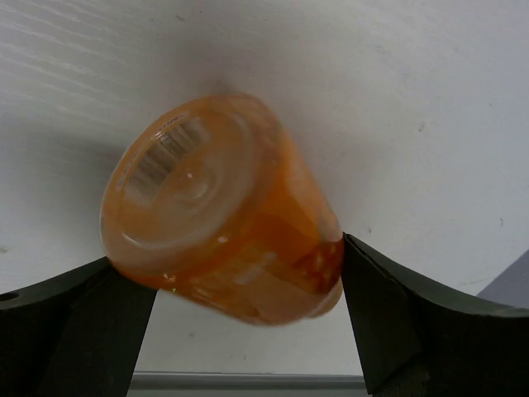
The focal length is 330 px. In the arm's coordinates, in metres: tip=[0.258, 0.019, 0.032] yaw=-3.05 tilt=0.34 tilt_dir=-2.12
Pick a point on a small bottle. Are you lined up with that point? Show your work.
Small bottle: pixel (217, 217)
Going straight down, the gripper lands at: (251, 239)
Error right in the picture ≈ -0.015 m
Error up in the picture ≈ 0.044 m
Picture right, in the arm's axes = (cos(yaw), sin(yaw)) = (cos(-3.05), sin(-3.05)) = (-0.996, -0.091)
Picture up, in the arm's axes = (-sin(yaw), cos(yaw)) = (0.091, -0.996)
Move = error right · picture right + error up · picture up = -0.015 · (-0.996, -0.091) + 0.044 · (0.091, -0.996) = (0.019, -0.042) m
Goal = tip + move = (0.258, 0.019) + (0.019, -0.042) = (0.277, -0.023) m
Distance to move = √(0.019² + (-0.042)²) = 0.046 m
Lined up (within 0.02 m)? 0.046 ≥ 0.02, so no
